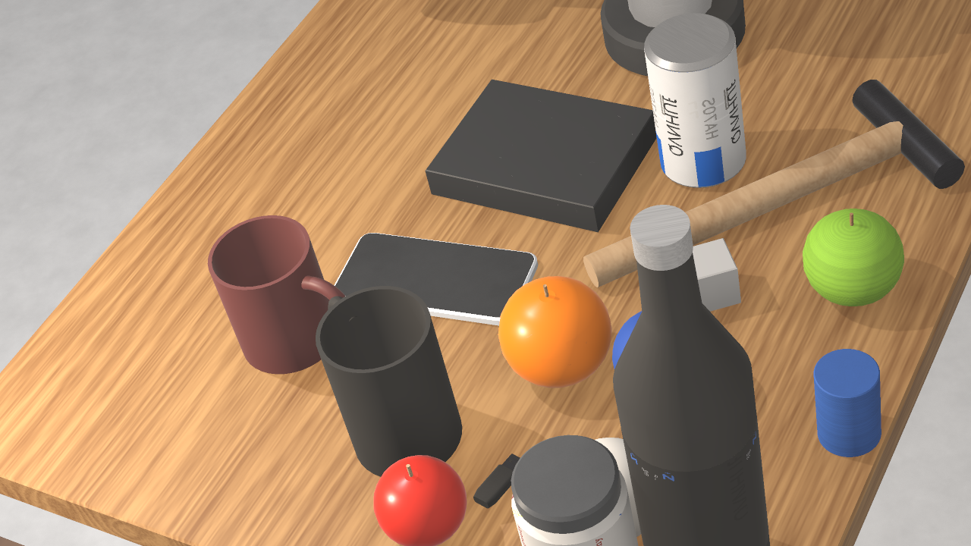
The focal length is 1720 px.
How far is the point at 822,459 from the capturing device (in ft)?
3.655

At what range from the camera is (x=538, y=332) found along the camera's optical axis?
1.149 metres

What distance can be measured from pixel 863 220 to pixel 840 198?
4.31 inches

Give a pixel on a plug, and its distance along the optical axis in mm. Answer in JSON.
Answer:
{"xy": [496, 483], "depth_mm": 1137}

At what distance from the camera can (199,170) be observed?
1.434 m

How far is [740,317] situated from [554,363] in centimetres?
14.9

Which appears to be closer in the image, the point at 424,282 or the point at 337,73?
the point at 424,282

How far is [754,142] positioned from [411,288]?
0.293 meters

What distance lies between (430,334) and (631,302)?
0.642 ft

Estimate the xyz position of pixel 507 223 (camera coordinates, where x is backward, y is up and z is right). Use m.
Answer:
(-1.323, 0.038, 0.017)

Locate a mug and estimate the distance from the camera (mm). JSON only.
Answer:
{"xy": [277, 305], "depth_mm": 1204}

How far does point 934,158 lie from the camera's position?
1254mm

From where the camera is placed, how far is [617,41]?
1.407 m

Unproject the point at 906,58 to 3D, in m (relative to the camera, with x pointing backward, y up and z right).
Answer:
(-1.374, 0.171, 0.337)

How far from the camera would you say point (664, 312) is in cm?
88.3

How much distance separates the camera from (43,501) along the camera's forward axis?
122.8cm

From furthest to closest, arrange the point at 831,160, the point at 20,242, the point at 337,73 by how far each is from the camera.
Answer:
the point at 20,242 → the point at 337,73 → the point at 831,160

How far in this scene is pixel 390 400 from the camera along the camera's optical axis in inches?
43.57

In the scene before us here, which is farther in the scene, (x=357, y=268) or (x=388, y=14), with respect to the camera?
(x=388, y=14)
